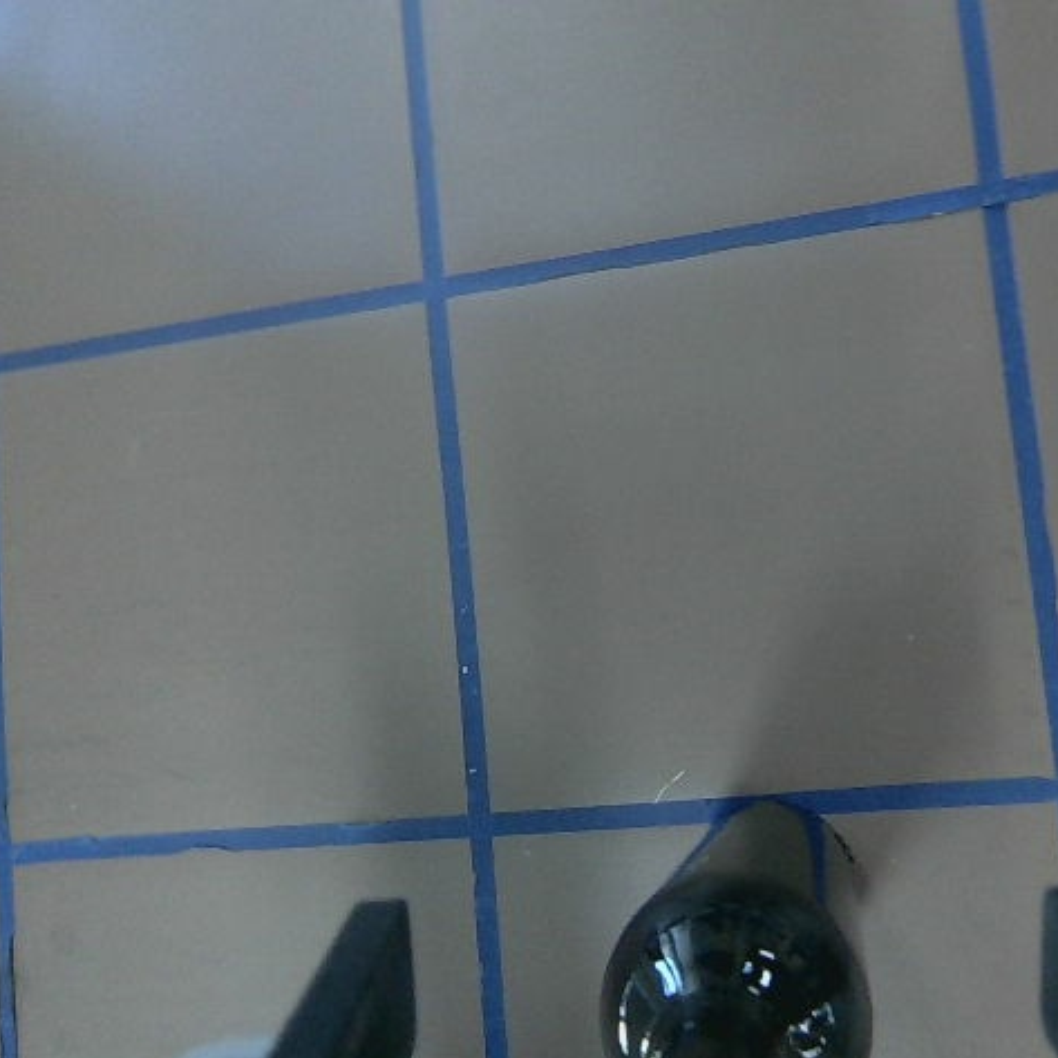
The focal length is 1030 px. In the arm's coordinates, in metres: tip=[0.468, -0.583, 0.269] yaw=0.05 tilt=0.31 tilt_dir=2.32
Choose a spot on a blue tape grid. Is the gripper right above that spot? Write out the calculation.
Blue tape grid: pixel (998, 191)
Going straight down, the gripper lands at: (812, 769)
Gap right in the picture ≈ 0.087 m
Gap up in the picture ≈ 0.234 m
Picture right, in the arm's axes = (cos(yaw), sin(yaw)) = (cos(0.05), sin(0.05)) = (0.999, 0.050)
Picture up, in the arm's axes = (-sin(yaw), cos(yaw)) = (-0.050, 0.999)
Move = gap right * picture right + gap up * picture up = 0.087 * (0.999, 0.050) + 0.234 * (-0.050, 0.999) = (0.075, 0.238) m
New position = tip + move = (0.468, -0.583) + (0.075, 0.238) = (0.543, -0.345) m
Distance to move = sqrt(0.075^2 + 0.238^2) = 0.250 m
Lined up (within 0.02 m)? 0.250 >= 0.02, so no
